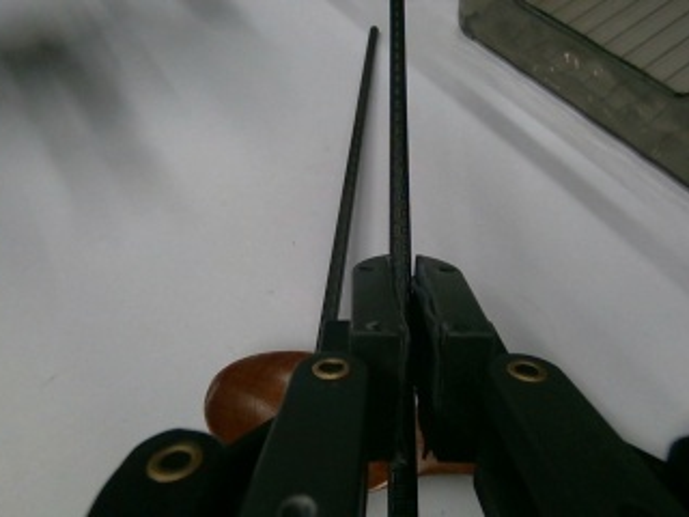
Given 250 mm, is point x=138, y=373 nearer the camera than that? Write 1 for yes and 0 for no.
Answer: 1
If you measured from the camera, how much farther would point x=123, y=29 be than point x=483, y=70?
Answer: 69 mm
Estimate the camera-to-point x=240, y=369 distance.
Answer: 150 mm
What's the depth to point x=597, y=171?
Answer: 174 mm
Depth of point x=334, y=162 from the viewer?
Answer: 201 mm
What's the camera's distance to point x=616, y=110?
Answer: 170 mm
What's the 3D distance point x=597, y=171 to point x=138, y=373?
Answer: 187 mm
